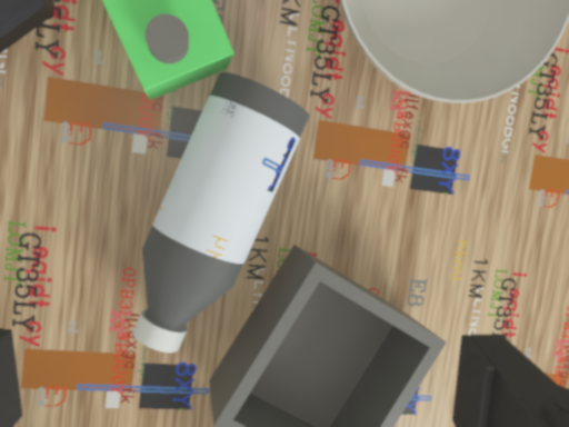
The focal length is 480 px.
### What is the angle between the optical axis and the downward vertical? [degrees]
14

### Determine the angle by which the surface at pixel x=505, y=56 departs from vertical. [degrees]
39

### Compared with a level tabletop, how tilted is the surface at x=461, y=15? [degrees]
0

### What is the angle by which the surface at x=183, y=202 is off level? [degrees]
40

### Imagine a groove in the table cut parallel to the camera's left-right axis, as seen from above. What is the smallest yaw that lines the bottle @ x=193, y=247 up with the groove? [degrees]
65

